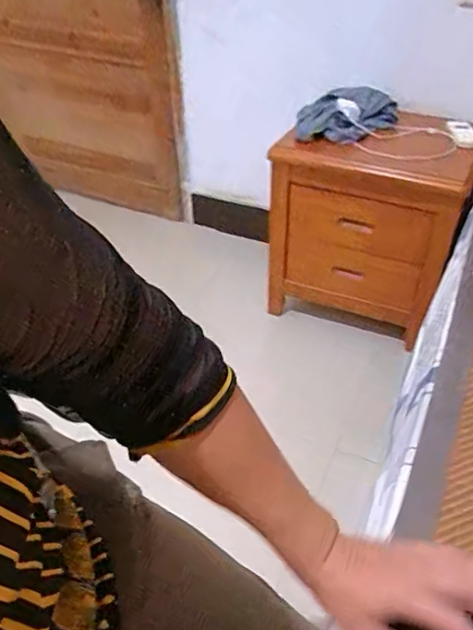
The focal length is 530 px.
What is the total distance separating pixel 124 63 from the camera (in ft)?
6.758

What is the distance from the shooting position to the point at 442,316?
992 mm

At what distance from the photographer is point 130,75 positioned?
6.783 ft

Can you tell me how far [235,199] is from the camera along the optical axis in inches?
80.04

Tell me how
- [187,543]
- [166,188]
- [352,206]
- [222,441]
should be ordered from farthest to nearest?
[166,188]
[352,206]
[187,543]
[222,441]

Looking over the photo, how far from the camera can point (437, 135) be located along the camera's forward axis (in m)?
1.391

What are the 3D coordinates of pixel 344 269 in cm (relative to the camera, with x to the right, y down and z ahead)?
(30.1, -11.6, 148.0)

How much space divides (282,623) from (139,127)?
1969 mm

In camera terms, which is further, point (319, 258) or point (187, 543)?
point (319, 258)

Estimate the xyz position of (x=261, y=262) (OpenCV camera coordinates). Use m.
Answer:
(0.094, -0.164, 1.855)

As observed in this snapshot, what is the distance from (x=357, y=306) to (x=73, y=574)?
4.110ft

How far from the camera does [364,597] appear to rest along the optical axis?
0.375 metres

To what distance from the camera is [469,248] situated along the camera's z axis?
43.82 inches

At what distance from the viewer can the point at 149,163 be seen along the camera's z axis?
215.3cm

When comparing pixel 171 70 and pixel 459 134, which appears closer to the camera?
pixel 459 134

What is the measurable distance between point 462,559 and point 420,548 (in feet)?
0.110

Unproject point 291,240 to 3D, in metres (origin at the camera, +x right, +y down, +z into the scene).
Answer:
(0.159, -0.196, 1.524)

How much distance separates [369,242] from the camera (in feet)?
4.595

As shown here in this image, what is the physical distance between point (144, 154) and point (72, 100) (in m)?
0.331

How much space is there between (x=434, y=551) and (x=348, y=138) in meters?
1.160

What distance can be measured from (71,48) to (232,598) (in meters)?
2.102

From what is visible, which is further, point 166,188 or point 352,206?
point 166,188

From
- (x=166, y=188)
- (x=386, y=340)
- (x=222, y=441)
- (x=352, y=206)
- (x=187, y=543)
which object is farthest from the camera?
(x=166, y=188)
